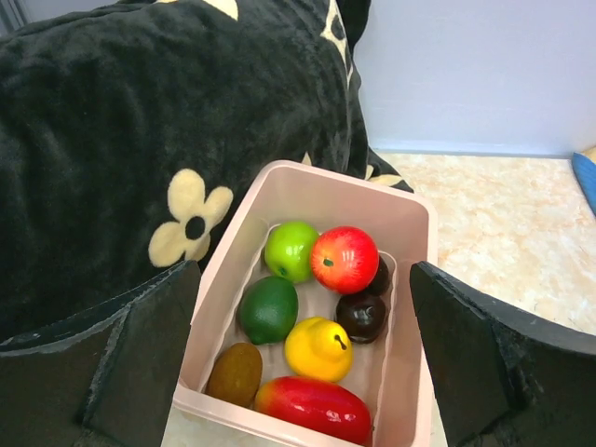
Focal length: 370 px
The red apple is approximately 7.6 cm in width.
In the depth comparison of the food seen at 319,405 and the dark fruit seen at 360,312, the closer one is the food.
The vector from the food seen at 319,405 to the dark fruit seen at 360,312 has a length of 12.0 cm.
